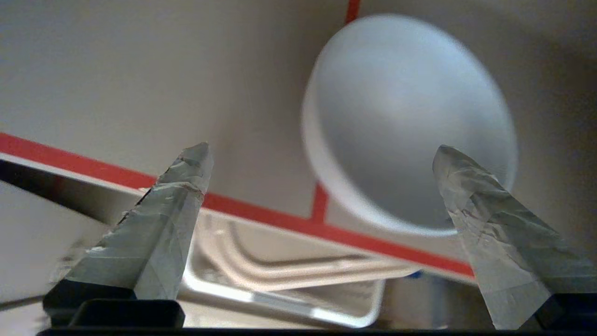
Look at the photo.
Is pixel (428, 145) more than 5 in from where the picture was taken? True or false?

true

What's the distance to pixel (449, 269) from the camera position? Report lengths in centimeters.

Estimated at 20.9 cm.

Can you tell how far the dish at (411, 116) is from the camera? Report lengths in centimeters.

The camera is 19.5 cm from the dish at (411, 116).

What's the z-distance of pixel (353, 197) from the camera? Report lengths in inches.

Depth: 5.4 in.

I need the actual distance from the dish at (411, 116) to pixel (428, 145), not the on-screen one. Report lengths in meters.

It comes to 0.022 m.

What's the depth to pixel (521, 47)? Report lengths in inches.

The camera is 11.2 in from pixel (521, 47).

